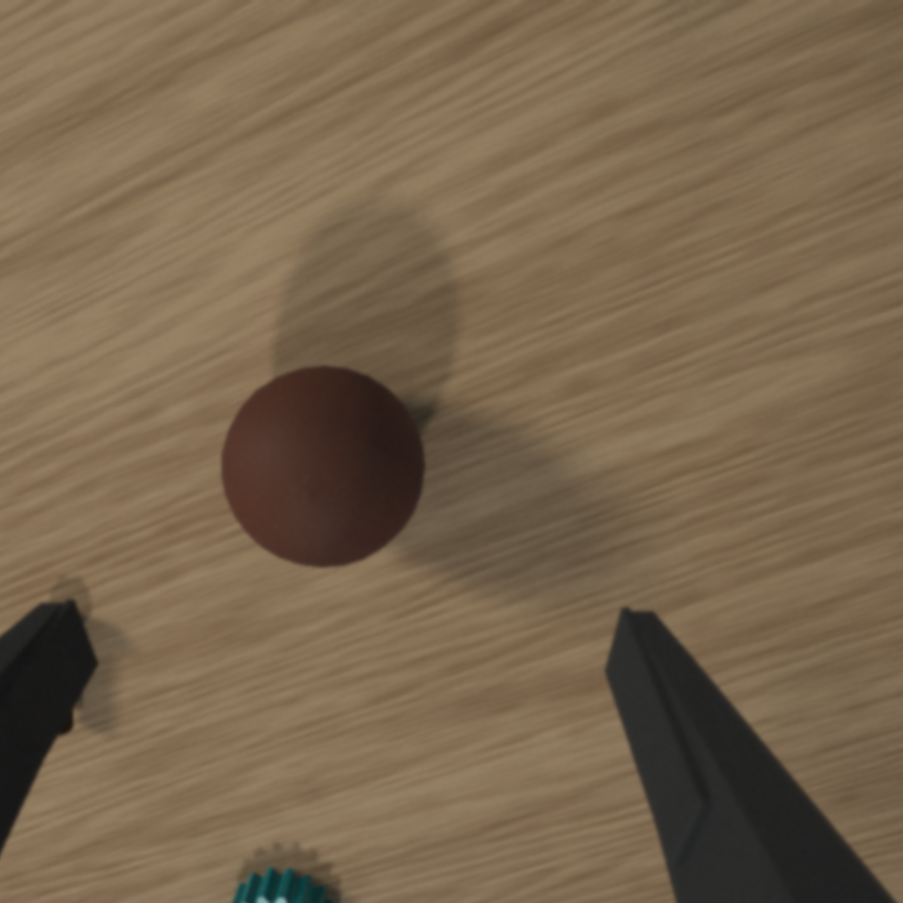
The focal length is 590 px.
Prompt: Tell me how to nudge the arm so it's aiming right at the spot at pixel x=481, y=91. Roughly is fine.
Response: Right by 3cm, then up by 8cm

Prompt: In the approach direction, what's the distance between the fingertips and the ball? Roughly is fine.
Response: Around 7cm

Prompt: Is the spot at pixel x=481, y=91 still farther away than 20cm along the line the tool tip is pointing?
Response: No

